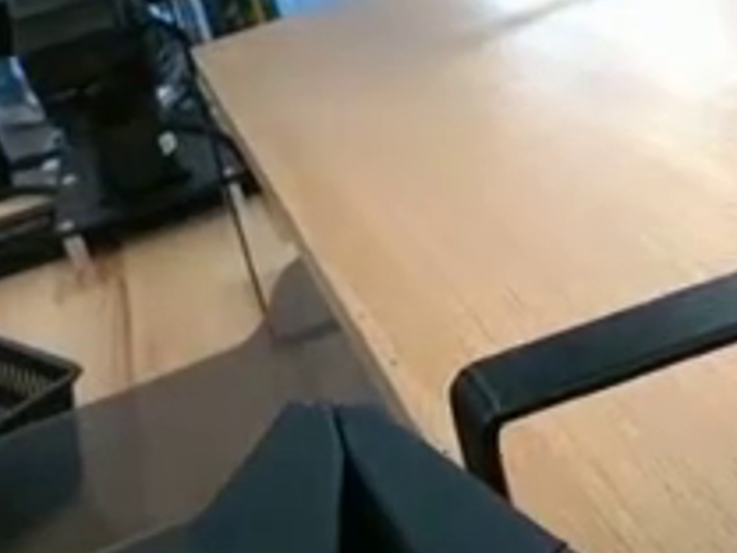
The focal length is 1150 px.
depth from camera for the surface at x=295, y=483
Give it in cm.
About 8.6 centimeters.
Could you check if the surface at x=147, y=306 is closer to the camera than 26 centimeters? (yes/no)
No.
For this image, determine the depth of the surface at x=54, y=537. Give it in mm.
About 446 millimeters.
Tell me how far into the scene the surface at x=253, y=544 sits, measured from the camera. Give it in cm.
About 7.5 centimeters.
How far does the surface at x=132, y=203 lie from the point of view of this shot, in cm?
About 74.0 centimeters.
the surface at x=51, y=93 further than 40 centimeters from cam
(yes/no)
Yes.
